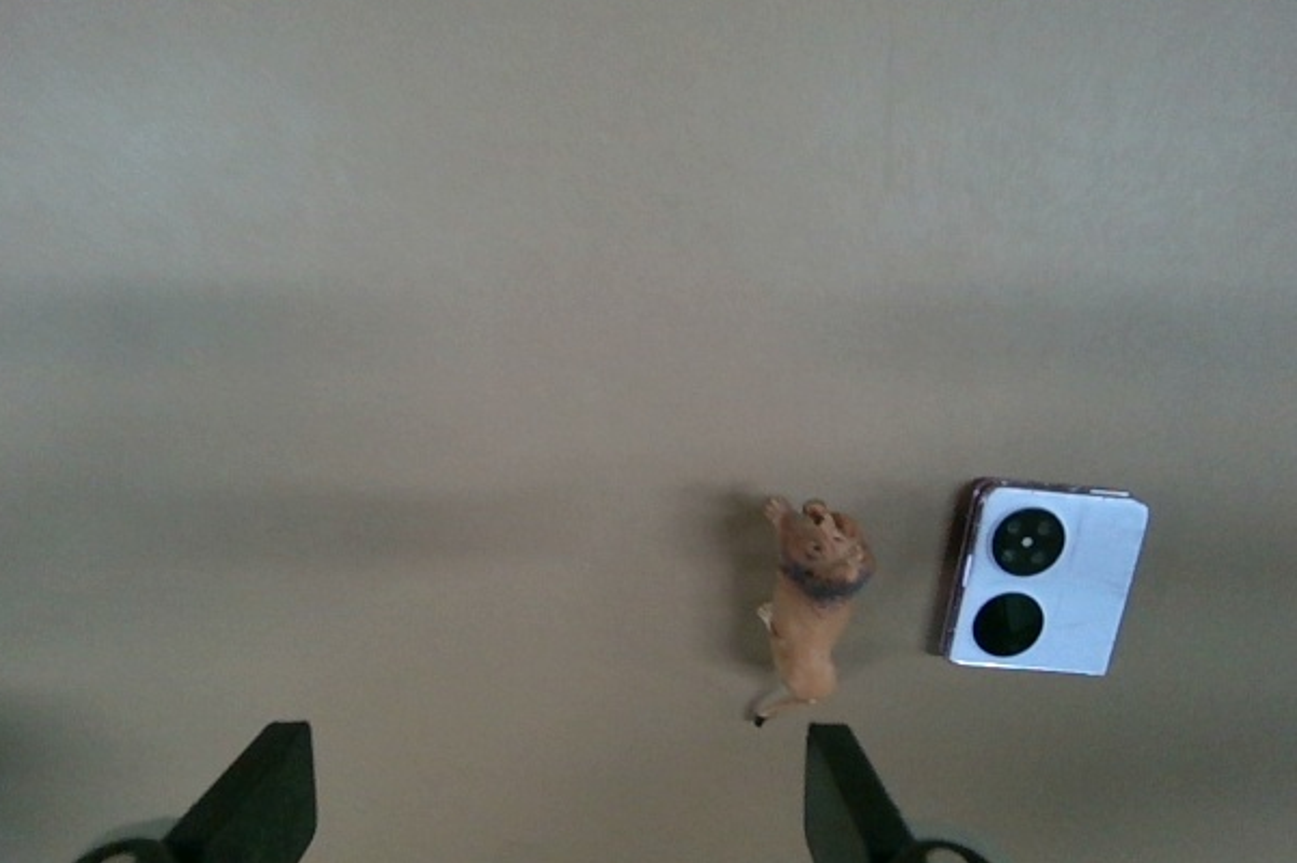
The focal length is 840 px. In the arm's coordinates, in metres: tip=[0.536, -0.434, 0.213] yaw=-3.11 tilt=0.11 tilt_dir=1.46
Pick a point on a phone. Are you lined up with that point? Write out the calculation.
Phone: at (1045, 559)
Where the gripper would land: (597, 503)
Gap right in the picture ≈ 0.194 m
Gap up in the picture ≈ -0.025 m
Picture right, in the arm's axes = (cos(yaw), sin(yaw)) = (cos(-3.11), sin(-3.11)) = (-1.000, -0.032)
Picture up, in the arm's axes = (-sin(yaw), cos(yaw)) = (0.032, -1.000)
Move = gap right * picture right + gap up * picture up = 0.194 * (-1.000, -0.032) + (-0.025) * (0.032, -1.000) = (-0.195, 0.019) m
New position = tip + move = (0.536, -0.434) + (-0.195, 0.019) = (0.341, -0.415) m
Distance to move = sqrt((-0.195)^2 + 0.019^2) = 0.196 m
Lined up (within 0.02 m)? 0.196 >= 0.02, so no
